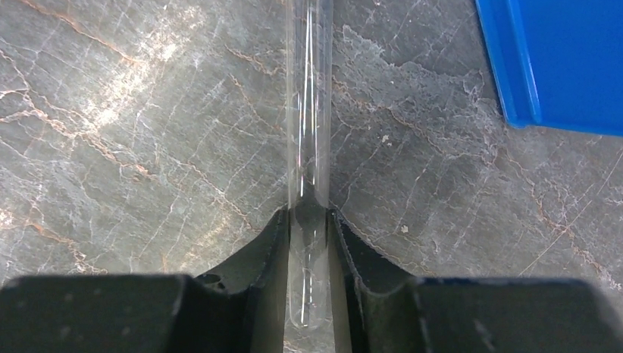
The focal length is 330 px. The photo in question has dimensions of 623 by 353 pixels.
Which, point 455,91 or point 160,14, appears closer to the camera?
point 160,14

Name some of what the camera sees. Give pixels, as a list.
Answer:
- clear glass test tube (308,110)

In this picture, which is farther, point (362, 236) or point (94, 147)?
point (362, 236)

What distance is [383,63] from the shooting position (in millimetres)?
143

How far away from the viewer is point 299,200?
0.15 m

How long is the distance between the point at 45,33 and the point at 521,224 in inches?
9.13

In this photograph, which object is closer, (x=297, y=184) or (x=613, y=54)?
(x=613, y=54)

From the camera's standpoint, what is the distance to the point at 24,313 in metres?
0.03

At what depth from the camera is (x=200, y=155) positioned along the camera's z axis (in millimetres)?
142

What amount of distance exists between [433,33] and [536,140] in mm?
76

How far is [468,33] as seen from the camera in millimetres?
144

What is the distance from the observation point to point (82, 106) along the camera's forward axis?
5.19 inches

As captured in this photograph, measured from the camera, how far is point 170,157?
0.14m

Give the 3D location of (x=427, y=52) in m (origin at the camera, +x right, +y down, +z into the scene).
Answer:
(0.051, -0.054, 0.144)

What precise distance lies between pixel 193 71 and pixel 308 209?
0.254 feet

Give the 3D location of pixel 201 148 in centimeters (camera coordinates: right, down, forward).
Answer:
(-4.8, -1.2, 14.2)

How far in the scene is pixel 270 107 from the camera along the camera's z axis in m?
0.14

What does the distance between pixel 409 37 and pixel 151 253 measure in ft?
0.49
